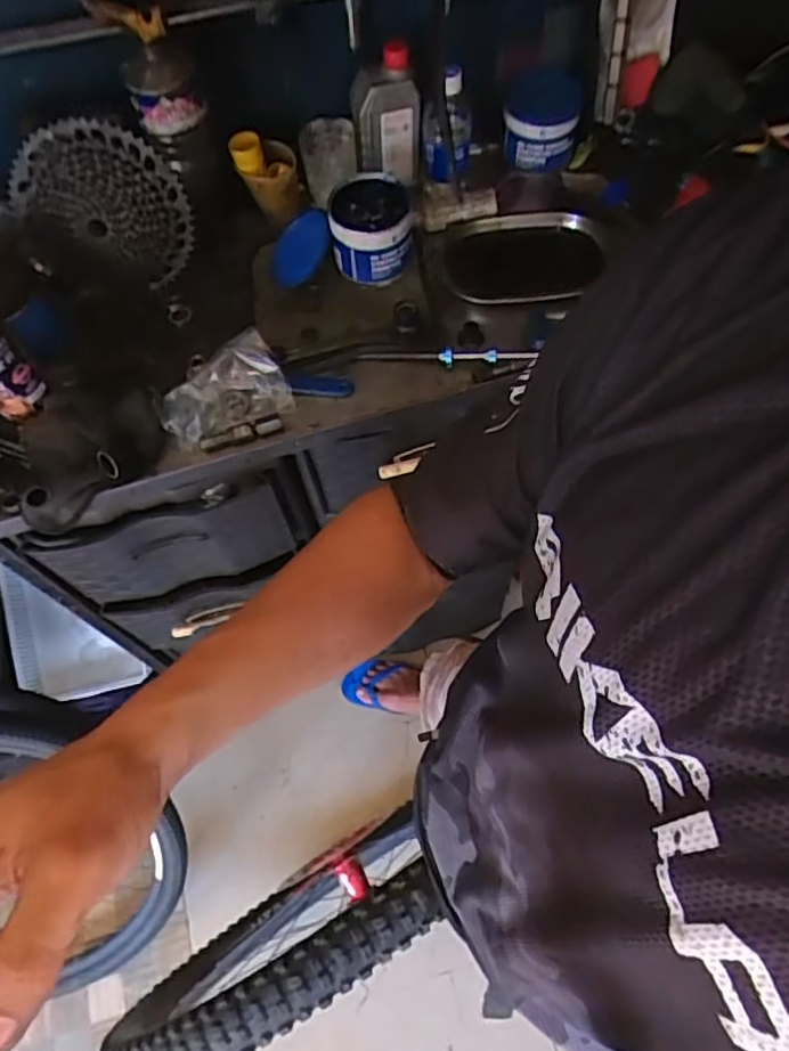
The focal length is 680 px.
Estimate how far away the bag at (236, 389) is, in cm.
79.5
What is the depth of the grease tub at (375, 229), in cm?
86.0
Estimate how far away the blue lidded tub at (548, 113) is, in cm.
92.0
